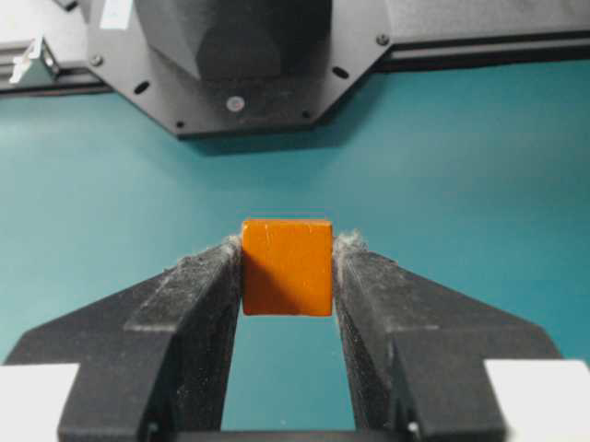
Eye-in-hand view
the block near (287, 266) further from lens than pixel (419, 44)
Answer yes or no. no
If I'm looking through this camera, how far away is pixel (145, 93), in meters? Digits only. 0.374
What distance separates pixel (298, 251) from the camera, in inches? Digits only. 6.2
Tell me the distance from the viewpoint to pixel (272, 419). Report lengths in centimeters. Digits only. 31.4
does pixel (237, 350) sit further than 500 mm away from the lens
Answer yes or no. no
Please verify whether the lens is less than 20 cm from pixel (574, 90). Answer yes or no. no
